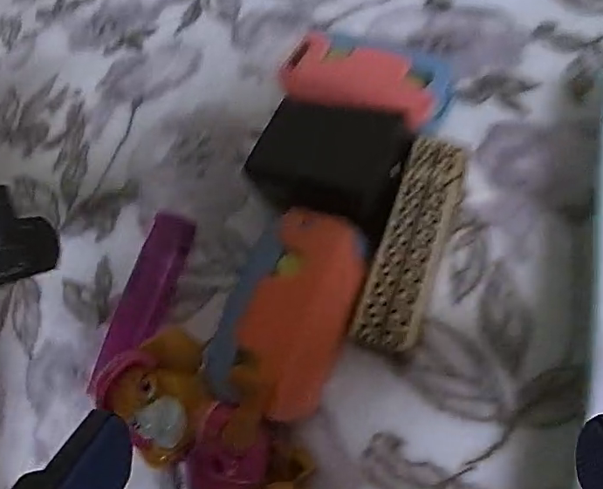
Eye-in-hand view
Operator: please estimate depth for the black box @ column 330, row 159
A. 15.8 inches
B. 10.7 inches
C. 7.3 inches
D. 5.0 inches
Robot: C
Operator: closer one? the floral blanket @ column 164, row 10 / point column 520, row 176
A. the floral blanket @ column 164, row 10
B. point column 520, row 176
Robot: B
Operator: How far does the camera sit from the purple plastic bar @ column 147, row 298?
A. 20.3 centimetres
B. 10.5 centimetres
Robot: A
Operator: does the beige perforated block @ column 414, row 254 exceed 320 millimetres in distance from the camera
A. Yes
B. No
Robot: B
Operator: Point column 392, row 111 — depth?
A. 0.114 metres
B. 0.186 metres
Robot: B
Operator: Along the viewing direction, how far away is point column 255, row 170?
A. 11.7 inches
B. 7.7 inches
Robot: B
